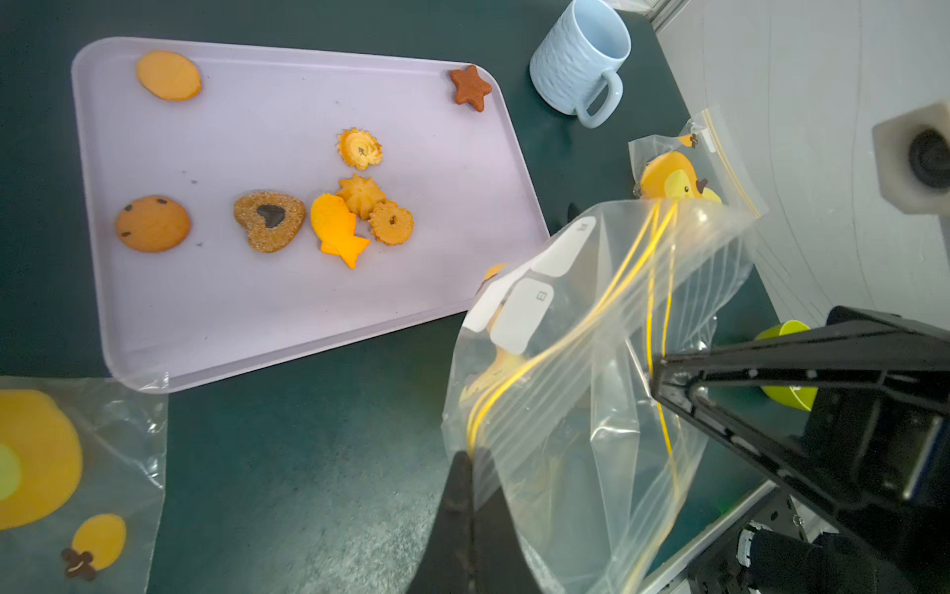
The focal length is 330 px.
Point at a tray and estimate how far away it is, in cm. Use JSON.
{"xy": [209, 310], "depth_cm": 24.8}
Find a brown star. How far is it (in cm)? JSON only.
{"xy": [473, 87], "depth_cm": 38.4}
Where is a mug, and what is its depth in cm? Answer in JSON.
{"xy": [582, 52], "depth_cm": 38.7}
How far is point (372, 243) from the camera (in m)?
0.308
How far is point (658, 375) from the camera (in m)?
0.141
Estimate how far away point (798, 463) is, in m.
0.119
